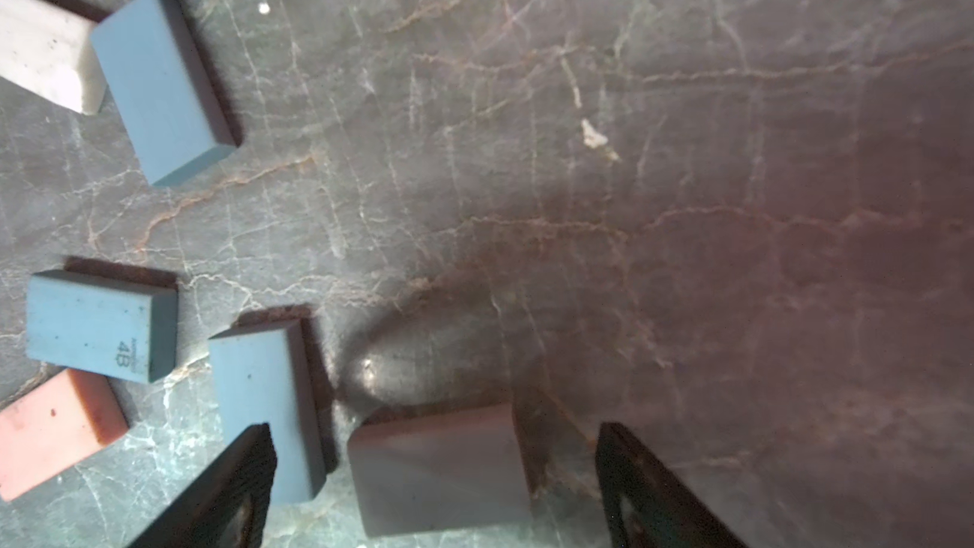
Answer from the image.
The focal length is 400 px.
### If the gripper has to avoid the blue-grey eraser at x=143, y=42, which way should it move vertically in the image, up or down?
A. down
B. up
A

### Would the fingertips stop short of being level with the blue-grey eraser at x=143, y=42 if the gripper moved 9 cm the way it points?
A. Yes
B. No
B

### In the displayed image, does the blue-grey eraser at x=143, y=42 lie down or up relative to the salmon eraser at x=63, y=422?
A. down
B. up
B

